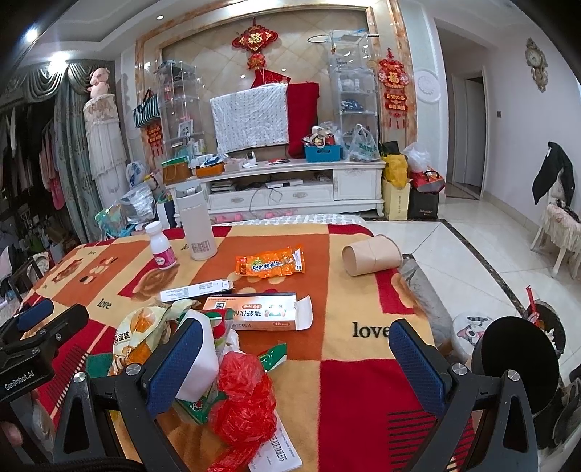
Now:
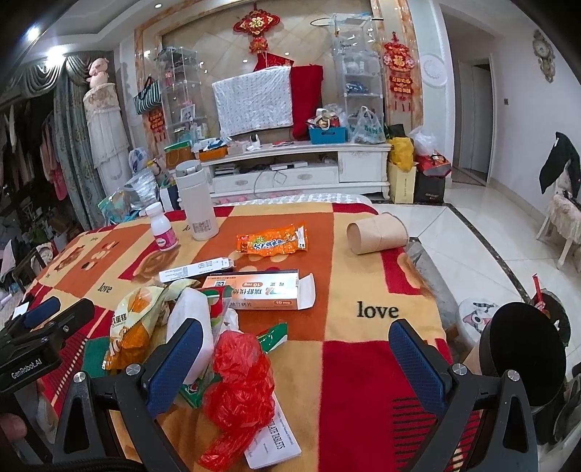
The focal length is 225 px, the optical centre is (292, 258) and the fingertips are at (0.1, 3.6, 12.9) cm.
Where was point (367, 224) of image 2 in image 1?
[362, 247]
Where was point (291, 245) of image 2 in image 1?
[288, 268]
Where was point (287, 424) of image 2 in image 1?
[289, 439]
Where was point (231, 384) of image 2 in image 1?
[237, 402]
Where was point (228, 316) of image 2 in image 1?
[230, 337]
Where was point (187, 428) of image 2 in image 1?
[192, 442]
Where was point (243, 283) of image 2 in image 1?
[243, 304]
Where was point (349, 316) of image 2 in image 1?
[345, 336]
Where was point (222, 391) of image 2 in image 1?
[228, 408]
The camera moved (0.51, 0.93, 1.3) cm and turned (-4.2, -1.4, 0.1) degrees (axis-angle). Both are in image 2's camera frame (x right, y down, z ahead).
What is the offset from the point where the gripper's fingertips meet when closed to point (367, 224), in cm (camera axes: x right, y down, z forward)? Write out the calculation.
In image 1: (362, 247)
Lens distortion: small
Corrected for the turn = (362, 247) rotated by (4.2, 1.4, -0.1) degrees = (369, 230)
Parallax in y = 230 - 224 = 6 px, too small to triangulate
Depth ~ 34.1 cm
Right of the camera ~ 11.9 cm
Down from the camera ~ -5.3 cm
From the fingertips = (right, down, depth) - fingertips = (11.9, -5.3, 34.1) - (0.1, 3.6, 12.9) = (11.8, -8.9, 21.2) cm
Would the fingertips close on that exact spot? no
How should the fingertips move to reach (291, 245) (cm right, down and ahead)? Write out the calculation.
In image 1: (288, 268)
Lens distortion: small
Corrected for the turn = (288, 268) rotated by (4.2, 1.4, -0.1) degrees = (294, 251)
Parallax in y = 251 - 245 = 6 px, too small to triangulate
Depth ~ 38.6 cm
Right of the camera = (x - centre x) * depth / focal length = (291 - 292) * 38.6 / 225 = -0.2 cm
Down from the camera = (y - centre y) * depth / focal length = (245 - 258) * 38.6 / 225 = -2.2 cm
From the fingertips = (right, down, depth) - fingertips = (-0.2, -2.2, 38.6) - (0.1, 3.6, 12.9) = (-0.3, -5.8, 25.7) cm
Would the fingertips close on that exact spot? no
